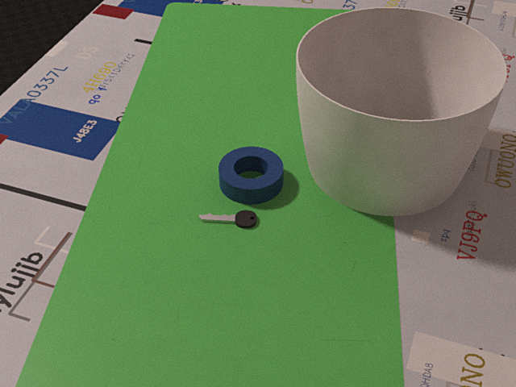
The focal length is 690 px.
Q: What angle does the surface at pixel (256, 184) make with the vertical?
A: 89 deg
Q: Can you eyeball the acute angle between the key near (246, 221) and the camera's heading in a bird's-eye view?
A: 85 deg
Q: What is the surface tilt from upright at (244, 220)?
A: 90 deg
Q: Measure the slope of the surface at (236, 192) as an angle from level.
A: 90 deg
